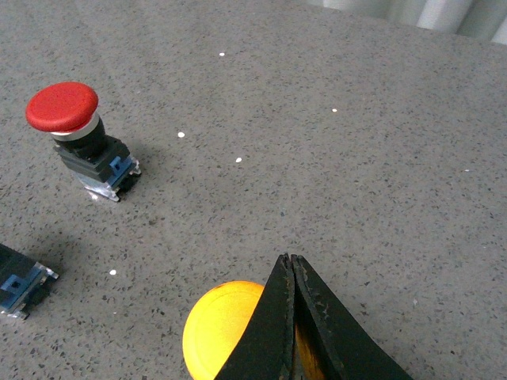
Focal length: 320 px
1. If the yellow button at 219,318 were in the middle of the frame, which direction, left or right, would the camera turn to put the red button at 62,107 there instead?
left
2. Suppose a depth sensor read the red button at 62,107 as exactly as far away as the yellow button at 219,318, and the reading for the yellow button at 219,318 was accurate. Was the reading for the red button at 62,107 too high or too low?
too low
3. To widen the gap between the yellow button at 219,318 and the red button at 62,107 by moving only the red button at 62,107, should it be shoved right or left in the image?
left
